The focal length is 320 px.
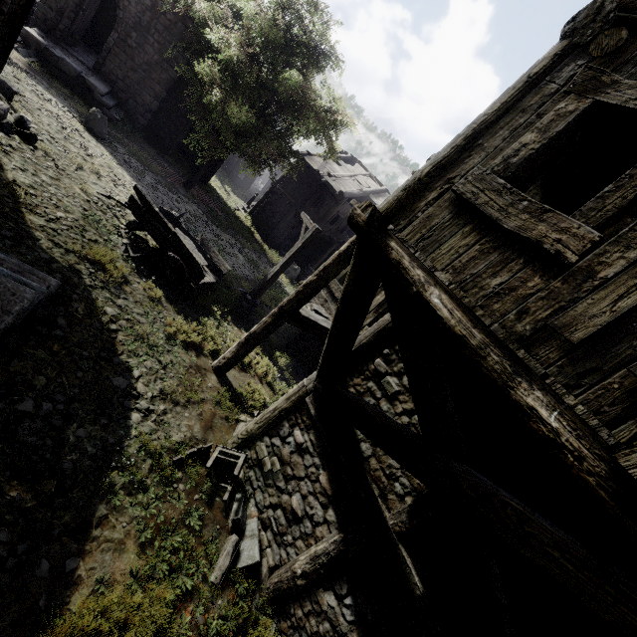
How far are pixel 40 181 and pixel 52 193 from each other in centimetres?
41

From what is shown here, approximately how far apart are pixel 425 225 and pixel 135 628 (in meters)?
5.21

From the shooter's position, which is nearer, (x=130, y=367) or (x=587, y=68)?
(x=587, y=68)

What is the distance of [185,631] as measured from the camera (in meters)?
3.86

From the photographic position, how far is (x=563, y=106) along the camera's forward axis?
285 centimetres

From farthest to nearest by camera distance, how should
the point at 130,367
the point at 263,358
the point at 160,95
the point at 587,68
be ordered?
the point at 160,95
the point at 263,358
the point at 130,367
the point at 587,68

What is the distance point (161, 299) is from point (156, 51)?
705 inches

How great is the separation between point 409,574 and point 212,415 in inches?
186

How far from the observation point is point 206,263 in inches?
412

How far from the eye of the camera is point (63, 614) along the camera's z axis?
3.16 meters

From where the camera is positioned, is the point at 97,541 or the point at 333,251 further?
the point at 333,251

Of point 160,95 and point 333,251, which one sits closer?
point 160,95

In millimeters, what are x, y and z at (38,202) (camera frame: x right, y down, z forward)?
(-6474, -2679, 7359)

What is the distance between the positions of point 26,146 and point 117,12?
14.0 meters

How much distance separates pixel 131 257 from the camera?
8.72m

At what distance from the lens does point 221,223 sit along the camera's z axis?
1930 cm

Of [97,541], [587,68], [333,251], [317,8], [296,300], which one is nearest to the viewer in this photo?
[587,68]

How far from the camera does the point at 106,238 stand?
8492mm

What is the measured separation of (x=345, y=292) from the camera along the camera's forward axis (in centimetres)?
436

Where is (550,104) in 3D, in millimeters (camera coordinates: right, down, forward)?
(2172, -2005, 2977)

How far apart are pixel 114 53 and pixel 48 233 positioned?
17332 millimetres

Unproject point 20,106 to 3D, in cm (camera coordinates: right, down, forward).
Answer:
(-948, -672, 1012)

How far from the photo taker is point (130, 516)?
4293 mm
